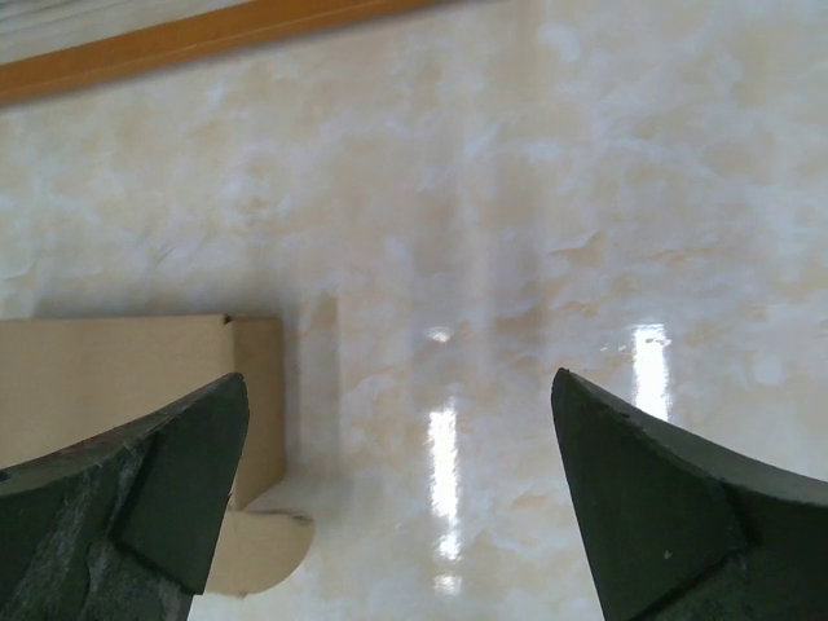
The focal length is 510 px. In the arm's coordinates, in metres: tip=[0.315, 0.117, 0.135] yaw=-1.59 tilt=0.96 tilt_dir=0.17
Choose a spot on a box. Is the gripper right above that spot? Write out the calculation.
Box: at (79, 378)
Going straight down, the gripper lands at: (463, 367)
Error right in the picture: about -0.190 m
Error up in the picture: about -0.007 m
Picture right, in the arm's axes = (cos(yaw), sin(yaw)) = (cos(-1.59), sin(-1.59)) = (-0.019, -1.000)
Picture up, in the arm's axes = (-sin(yaw), cos(yaw)) = (1.000, -0.019)
Move = error right * picture right + error up * picture up = -0.190 * (-0.019, -1.000) + (-0.007) * (1.000, -0.019) = (-0.003, 0.190) m
Target = tip + move = (0.315, 0.117) + (-0.003, 0.190) = (0.312, 0.307) m
Length of the move = sqrt((-0.003)^2 + 0.190^2) = 0.190 m
Lined up (within 0.02 m)? 0.190 >= 0.02, so no
